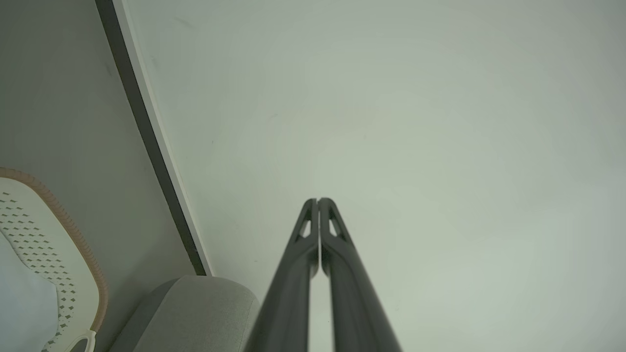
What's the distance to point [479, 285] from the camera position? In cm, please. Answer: 93.4 cm or so.
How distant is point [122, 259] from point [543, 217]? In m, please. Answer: Best guess: 1.252 m.
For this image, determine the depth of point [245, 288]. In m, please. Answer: Point [245, 288] sits about 0.687 m away.
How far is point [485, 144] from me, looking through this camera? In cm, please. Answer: Looks like 63.5 cm.
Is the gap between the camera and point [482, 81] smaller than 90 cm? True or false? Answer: True.
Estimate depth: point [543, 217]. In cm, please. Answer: Maybe 74.6 cm.
